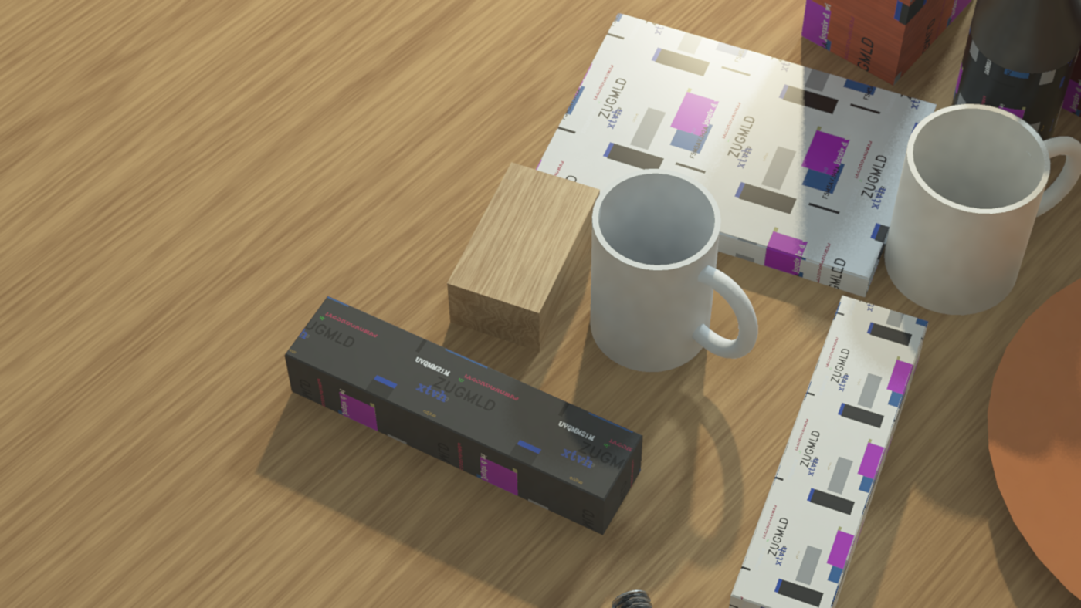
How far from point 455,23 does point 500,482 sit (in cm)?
33.7

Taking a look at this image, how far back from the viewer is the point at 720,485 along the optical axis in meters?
1.060

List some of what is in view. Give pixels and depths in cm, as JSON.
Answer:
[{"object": "mug", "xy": [974, 173], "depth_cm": 113.2}]

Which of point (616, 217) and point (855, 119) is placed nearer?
point (616, 217)

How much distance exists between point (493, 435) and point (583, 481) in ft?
0.176

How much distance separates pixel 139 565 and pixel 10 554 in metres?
0.068

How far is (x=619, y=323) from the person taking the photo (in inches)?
42.29

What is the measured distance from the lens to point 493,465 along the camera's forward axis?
1.044 metres

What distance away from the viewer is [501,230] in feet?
3.652

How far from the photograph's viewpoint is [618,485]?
1030 millimetres

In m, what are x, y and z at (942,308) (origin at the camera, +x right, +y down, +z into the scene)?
(0.224, 0.002, 1.119)

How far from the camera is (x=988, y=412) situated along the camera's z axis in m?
1.058

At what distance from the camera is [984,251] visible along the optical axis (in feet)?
3.526

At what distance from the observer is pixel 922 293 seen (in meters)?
1.117

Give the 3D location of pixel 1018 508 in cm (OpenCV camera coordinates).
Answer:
(24.4, 10.4, 102.6)

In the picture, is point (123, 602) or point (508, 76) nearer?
point (123, 602)

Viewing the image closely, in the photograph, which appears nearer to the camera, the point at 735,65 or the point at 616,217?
the point at 616,217

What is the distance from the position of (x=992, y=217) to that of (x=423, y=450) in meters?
0.324
